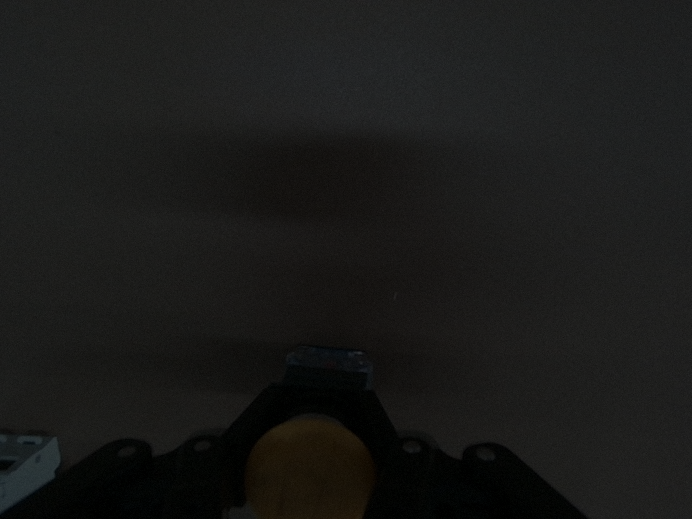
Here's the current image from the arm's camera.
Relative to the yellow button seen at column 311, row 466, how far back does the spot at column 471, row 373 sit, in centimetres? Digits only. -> 7.2
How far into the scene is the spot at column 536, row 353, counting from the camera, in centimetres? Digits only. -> 18.8
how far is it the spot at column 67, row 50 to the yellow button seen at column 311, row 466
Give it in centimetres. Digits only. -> 16.9
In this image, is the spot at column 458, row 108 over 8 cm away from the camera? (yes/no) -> Yes.
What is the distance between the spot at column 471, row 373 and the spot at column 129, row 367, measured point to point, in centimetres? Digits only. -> 15.7
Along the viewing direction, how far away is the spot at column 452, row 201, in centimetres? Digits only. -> 16.9
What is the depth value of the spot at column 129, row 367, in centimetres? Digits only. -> 19.1
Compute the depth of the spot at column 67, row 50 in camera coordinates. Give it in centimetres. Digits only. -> 15.4
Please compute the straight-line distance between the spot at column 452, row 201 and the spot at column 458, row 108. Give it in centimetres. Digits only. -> 3.5
